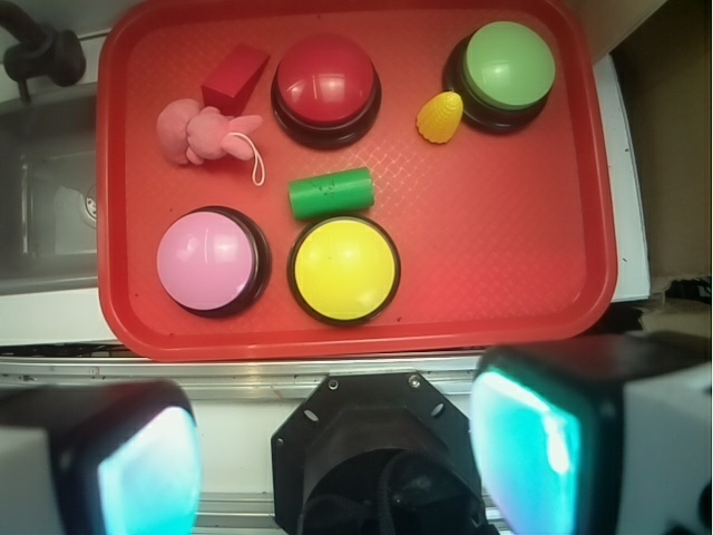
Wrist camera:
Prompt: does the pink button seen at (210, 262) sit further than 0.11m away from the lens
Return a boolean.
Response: true

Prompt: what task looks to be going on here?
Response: The robot seems set up to press buttons or pick up small objects on a tray.

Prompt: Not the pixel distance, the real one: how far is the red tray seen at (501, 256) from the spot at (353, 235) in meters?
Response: Estimated: 0.127m.

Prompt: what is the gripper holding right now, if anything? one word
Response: Nothing

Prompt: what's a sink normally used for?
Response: It's used for washing things and draining away water.

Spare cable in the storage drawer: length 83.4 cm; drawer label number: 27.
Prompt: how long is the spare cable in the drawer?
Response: 83.4 cm

